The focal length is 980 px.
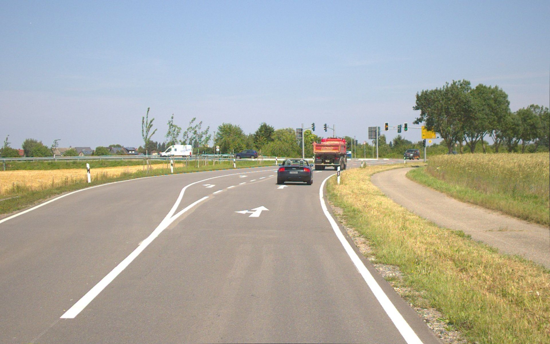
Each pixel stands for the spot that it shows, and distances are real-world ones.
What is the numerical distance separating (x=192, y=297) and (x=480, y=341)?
11.1 ft

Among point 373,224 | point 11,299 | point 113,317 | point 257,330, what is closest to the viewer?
point 257,330

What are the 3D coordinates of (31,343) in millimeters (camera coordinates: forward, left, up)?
(7708, 1898, -1366)

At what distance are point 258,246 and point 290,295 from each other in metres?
5.40

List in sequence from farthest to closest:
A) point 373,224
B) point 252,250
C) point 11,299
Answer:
point 373,224
point 252,250
point 11,299

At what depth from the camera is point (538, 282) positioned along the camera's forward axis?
462 inches

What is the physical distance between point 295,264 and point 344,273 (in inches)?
45.7

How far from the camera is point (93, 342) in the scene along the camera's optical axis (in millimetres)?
7751

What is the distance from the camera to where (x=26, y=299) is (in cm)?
1001

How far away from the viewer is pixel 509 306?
361 inches

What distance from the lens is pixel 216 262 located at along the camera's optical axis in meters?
13.7

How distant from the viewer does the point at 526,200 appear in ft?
95.0

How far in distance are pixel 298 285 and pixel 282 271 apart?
133 centimetres

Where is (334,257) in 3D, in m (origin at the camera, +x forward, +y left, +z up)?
(14.52, -0.91, -1.30)

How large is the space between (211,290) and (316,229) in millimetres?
9348

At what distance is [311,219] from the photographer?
22856 mm

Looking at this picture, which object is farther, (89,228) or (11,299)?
(89,228)

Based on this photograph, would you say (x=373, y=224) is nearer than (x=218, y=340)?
No

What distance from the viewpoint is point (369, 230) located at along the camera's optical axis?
777 inches

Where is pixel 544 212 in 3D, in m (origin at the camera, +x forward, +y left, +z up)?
(24.18, -6.70, -1.09)

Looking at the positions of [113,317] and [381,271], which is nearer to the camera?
[113,317]

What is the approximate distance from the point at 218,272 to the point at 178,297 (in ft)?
7.08

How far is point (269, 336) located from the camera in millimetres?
8135
